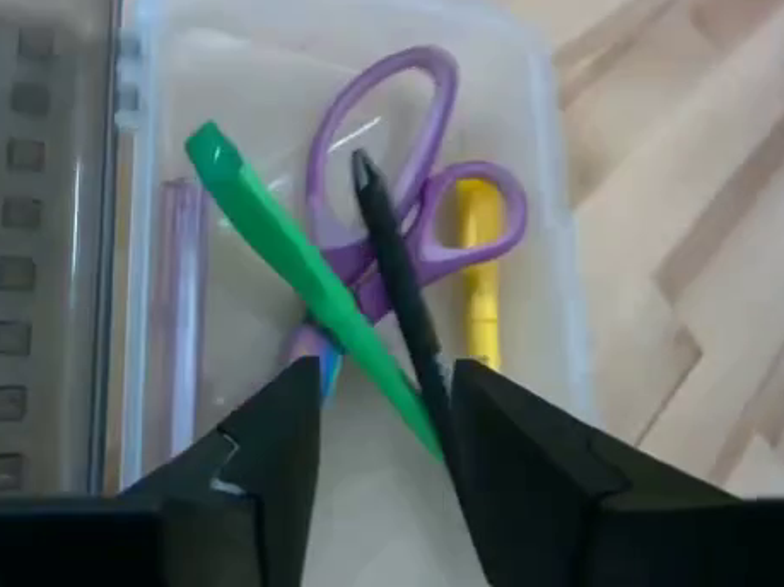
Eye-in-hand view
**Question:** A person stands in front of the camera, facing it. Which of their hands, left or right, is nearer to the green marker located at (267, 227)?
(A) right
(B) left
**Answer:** A

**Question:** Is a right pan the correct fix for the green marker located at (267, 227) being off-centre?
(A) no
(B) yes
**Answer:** A

